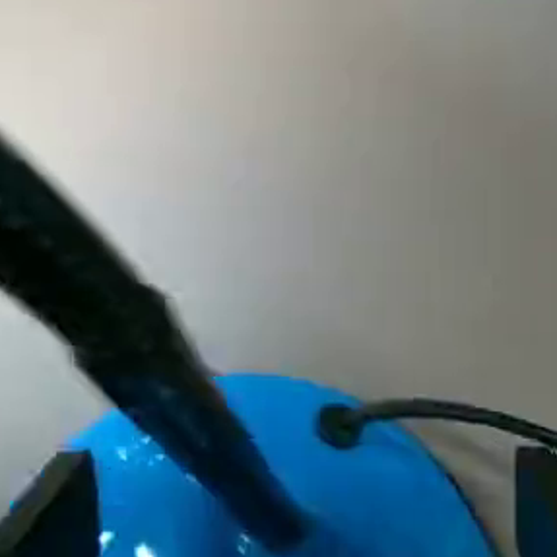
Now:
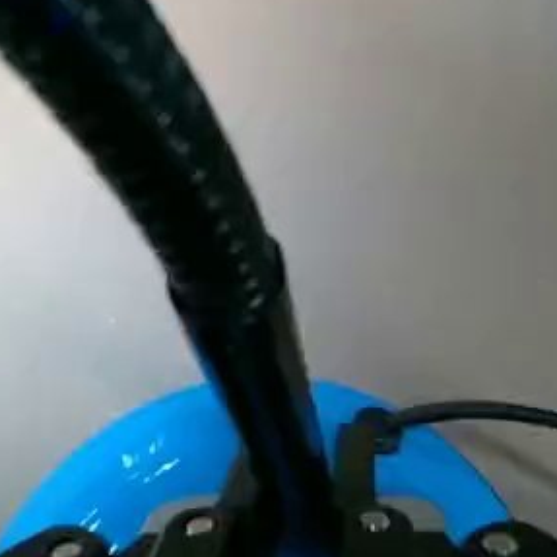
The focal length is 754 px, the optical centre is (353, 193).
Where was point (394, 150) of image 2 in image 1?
[361, 152]
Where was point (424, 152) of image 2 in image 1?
[389, 154]
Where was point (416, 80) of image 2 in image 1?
[383, 82]
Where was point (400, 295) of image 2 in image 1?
[364, 295]
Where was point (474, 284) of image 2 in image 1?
[435, 283]
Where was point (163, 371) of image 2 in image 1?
hidden
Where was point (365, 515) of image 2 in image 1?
on the gripper
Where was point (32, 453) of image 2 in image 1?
[15, 448]
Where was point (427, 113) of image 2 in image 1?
[394, 115]
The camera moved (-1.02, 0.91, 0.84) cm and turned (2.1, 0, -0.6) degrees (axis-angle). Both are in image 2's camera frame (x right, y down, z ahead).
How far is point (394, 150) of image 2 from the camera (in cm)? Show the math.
In image 1: (361, 152)
Lens distortion: small
Corrected for the turn = (361, 152) rotated by (-2.1, 0, 0.6) degrees = (361, 180)
Shift in x = 361 - 394 = -33 px
Pixels from centre = 361 - 353 = 8 px
Depth = (focal length × move right - pixels from centre × move ahead) / shift = (754 × (-1.02) - 8 × 0.84) / (-33) = (-769.08 - 6.72) / (-33) = -775.8 / (-33) = 23.5 cm
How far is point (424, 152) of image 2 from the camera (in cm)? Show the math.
In image 1: (389, 154)
Lens distortion: small
Corrected for the turn = (389, 154) rotated by (-2.1, 0, 0.6) degrees = (389, 182)
Shift in x = 389 - 424 = -35 px
Pixels from centre = 389 - 353 = 36 px
Depth = (focal length × move right - pixels from centre × move ahead) / shift = (754 × (-1.02) - 36 × 0.84) / (-35) = (-769.08 - 30.24) / (-35) = -799.32 / (-35) = 22.8 cm
